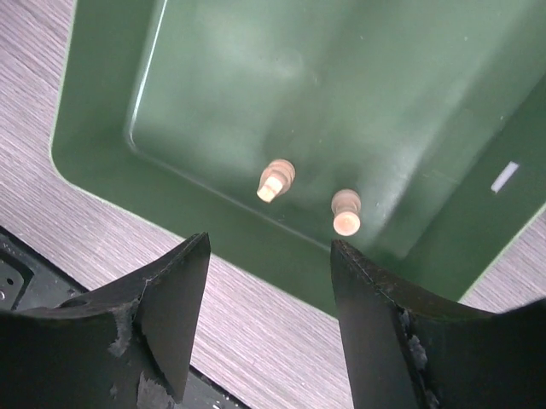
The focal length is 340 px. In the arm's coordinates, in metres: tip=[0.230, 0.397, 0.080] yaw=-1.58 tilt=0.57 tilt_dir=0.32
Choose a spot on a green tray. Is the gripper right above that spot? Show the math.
Green tray: at (403, 102)
Going straight down, the gripper lands at: (290, 201)
Gap right in the image ≈ 0.058 m
Gap up in the image ≈ 0.060 m
Image right, in the arm's axes = (cos(yaw), sin(yaw)) = (cos(-1.58), sin(-1.58)) = (-0.009, -1.000)
Image up, in the arm's axes = (-sin(yaw), cos(yaw)) = (1.000, -0.009)
Move = gap right · image right + gap up · image up = 0.058 · (-0.009, -1.000) + 0.060 · (1.000, -0.009) = (0.059, -0.059) m
Target = tip + move = (0.230, 0.397) + (0.059, -0.059) = (0.289, 0.338) m
Length of the move = √(0.059² + (-0.059)²) = 0.083 m
Lined up (within 0.02 m)? 0.083 ≥ 0.02, so no
